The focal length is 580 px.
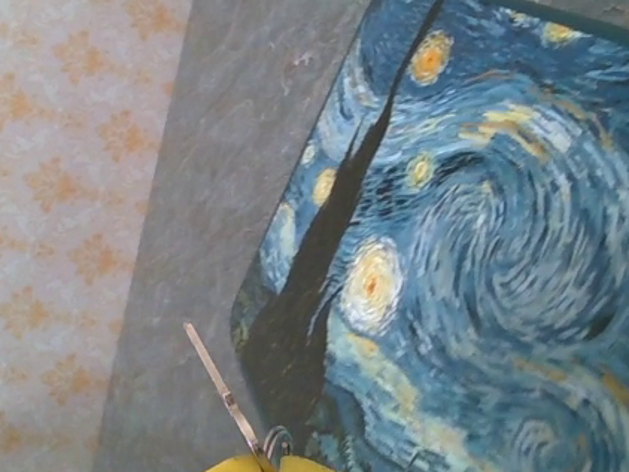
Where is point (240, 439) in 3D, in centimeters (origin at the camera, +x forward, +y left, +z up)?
(33.6, 4.4, -12.1)

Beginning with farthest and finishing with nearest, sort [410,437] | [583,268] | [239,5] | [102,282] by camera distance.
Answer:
[102,282] → [239,5] → [410,437] → [583,268]

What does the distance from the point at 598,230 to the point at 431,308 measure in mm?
38

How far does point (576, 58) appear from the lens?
10.6 centimetres

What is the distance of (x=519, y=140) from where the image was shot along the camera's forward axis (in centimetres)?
11.3

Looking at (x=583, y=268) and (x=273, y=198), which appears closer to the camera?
(x=583, y=268)

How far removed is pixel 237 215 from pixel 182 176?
0.15 meters

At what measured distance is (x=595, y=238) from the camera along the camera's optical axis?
9.5 centimetres

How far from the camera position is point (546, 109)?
0.11 m

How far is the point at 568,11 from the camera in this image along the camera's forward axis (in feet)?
0.68

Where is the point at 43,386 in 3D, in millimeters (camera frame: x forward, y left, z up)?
(625, 303, -169)

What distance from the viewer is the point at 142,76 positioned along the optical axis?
664mm

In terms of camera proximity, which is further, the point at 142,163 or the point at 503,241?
the point at 142,163

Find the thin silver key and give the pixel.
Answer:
[225, 396]

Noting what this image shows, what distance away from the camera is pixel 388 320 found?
0.437 feet

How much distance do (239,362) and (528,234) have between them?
0.12 meters

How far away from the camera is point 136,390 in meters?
0.52

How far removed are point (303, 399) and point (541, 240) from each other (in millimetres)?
80
